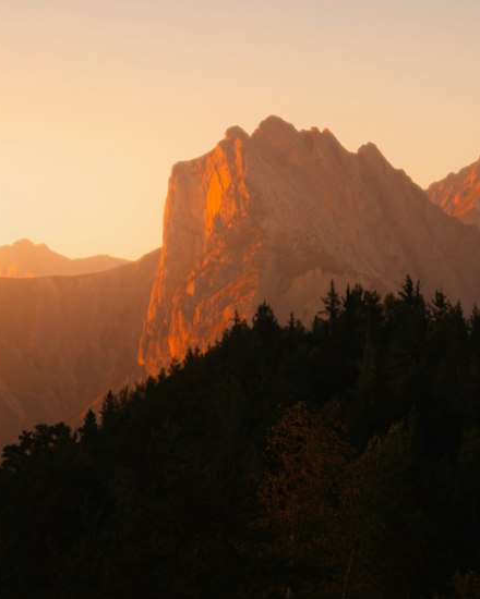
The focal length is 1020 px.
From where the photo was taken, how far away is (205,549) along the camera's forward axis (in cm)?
2994

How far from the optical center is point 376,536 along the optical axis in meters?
37.3

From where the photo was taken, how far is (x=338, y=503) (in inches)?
1563

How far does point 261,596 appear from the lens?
30.9 meters

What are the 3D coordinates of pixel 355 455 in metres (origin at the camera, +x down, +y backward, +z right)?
(6.97, -44.84, 5.09)

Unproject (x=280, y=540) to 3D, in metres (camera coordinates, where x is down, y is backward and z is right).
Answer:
(8.39, -34.94, 1.39)

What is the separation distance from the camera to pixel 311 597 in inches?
1365

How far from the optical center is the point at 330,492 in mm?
38216

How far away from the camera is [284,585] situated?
32786mm

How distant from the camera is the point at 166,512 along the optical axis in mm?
30619

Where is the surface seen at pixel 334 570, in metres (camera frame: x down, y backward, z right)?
(9.15, -33.73, 3.15)

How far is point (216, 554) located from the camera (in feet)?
97.9

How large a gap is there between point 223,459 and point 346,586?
3061cm
